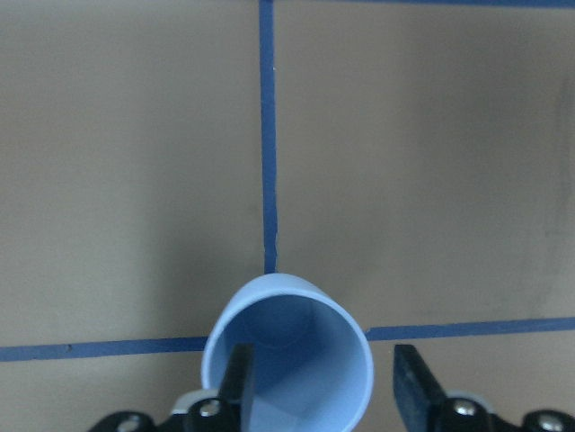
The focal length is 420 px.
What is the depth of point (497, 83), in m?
0.296
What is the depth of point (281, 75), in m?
0.282
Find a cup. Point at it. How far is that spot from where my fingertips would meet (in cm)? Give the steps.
Where the fingertips would meet: at (322, 367), depth ≈ 16.0 cm
Cup: at (314, 382), depth ≈ 24.0 cm
Ahead = object depth − fingertip depth = 24.0 − 16.0 = 8.0 cm
Right of the fingertips ≈ 0.2 cm
Down from the fingertips ≈ 3.7 cm
Total distance = √(ahead² + right² + down²) = √(8.0² + 0.2² + 3.7²) = 8.8 cm
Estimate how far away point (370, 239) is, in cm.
29.3
